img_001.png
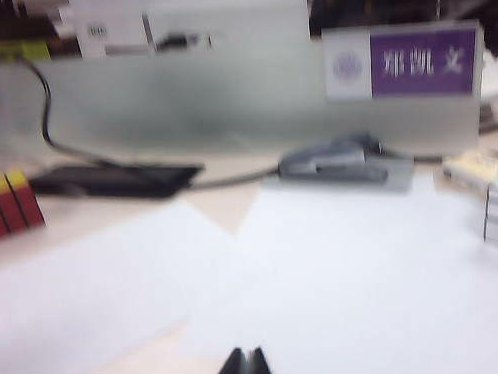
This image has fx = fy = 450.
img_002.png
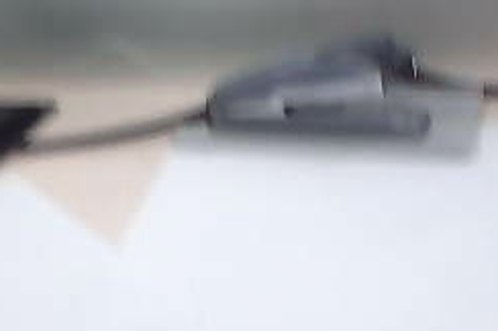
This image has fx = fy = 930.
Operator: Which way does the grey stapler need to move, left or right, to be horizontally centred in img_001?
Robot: left
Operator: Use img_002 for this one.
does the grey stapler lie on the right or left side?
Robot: right
